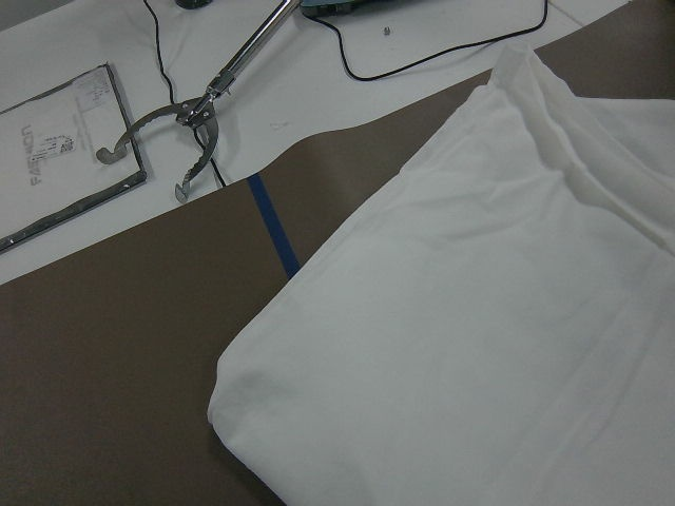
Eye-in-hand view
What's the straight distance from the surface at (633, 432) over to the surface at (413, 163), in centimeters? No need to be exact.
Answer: Just about 19 cm.
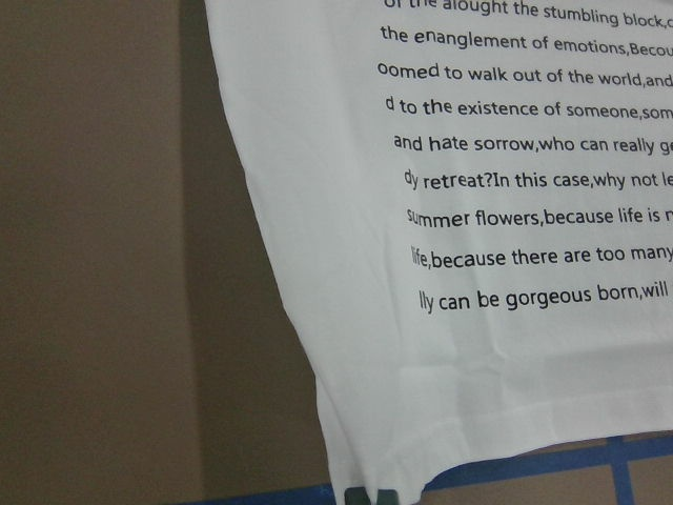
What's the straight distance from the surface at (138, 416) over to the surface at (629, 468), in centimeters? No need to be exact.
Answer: Just about 25 cm.
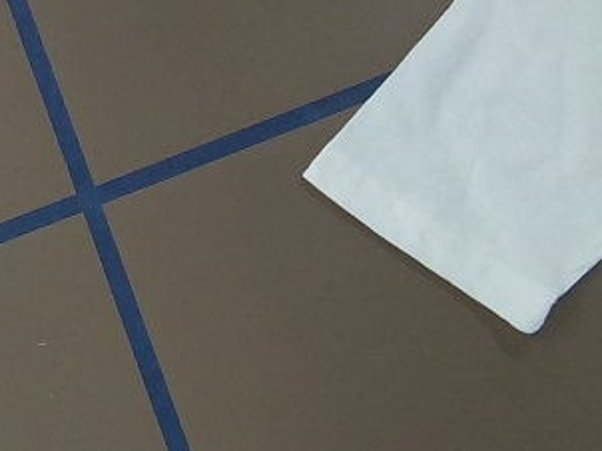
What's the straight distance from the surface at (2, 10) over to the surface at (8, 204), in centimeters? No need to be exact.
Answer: Just about 10 cm.
